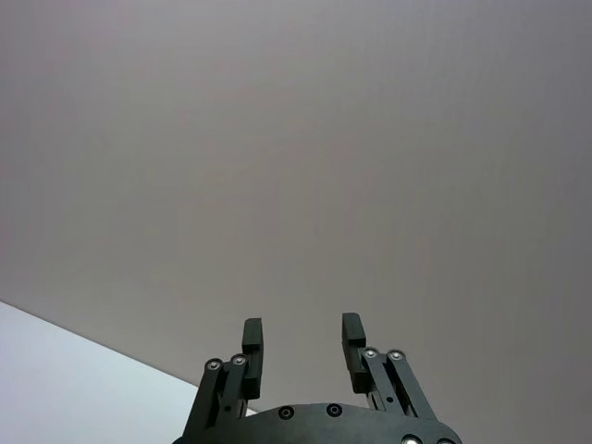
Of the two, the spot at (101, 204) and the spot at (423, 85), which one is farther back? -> the spot at (101, 204)
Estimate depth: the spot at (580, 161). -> 30 centimetres
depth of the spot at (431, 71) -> 34 centimetres
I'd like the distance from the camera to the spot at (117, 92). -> 51 centimetres
